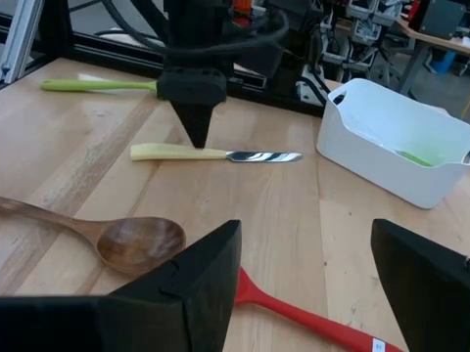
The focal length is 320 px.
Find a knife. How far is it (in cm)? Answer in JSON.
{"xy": [150, 151], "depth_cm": 36.2}
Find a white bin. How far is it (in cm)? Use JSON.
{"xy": [378, 125], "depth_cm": 51.0}
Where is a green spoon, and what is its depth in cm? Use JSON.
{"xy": [52, 84], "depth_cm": 42.2}
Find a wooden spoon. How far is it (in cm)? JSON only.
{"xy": [137, 242], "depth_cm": 25.7}
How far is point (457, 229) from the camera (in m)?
0.393
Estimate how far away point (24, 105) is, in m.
0.390
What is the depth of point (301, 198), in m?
0.371
